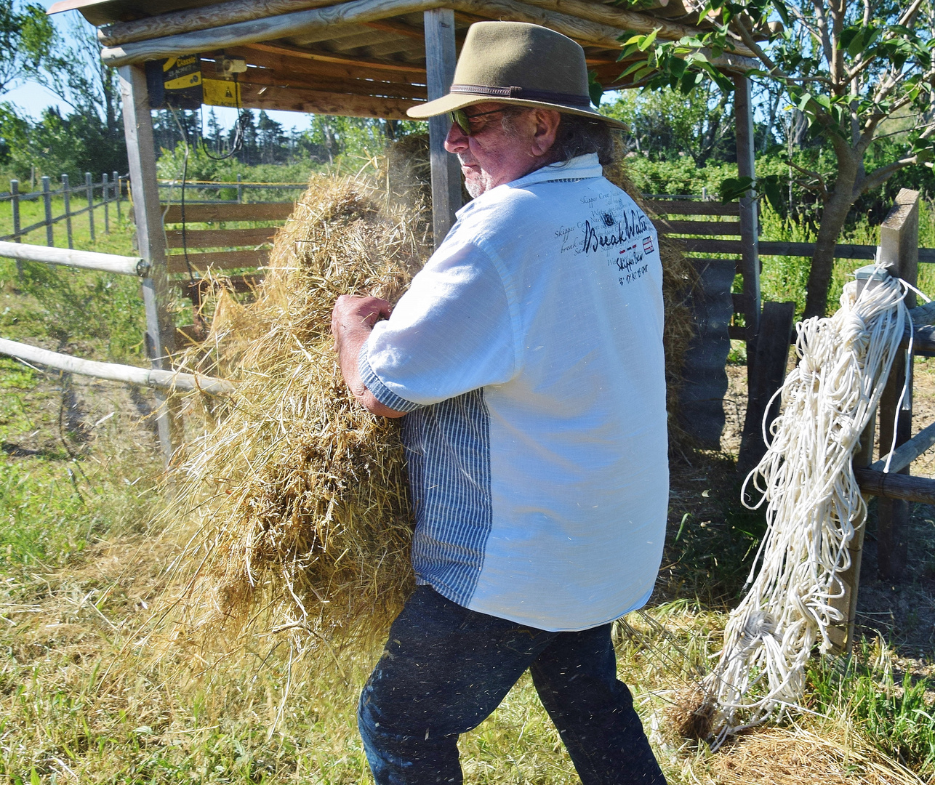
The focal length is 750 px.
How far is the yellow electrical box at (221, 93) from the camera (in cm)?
442.4
